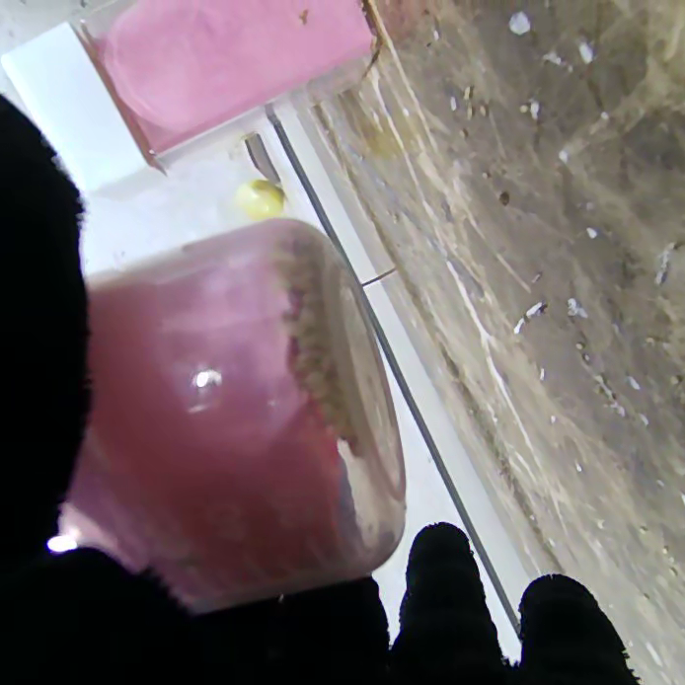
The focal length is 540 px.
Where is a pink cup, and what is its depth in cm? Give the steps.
Pixel: (231, 416)
Edge pixels: (178, 247), (258, 600)
Size in the image = √((258 − 178)² + (600 − 247)²) = 362 px
True size ≈ 6.2 cm
Depth = focal length × true size ÷ size in the image = 540 × 6.2 ÷ 362 = 9.2 cm
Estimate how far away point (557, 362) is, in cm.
20.2
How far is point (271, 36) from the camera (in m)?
0.210
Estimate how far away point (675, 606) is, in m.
0.207
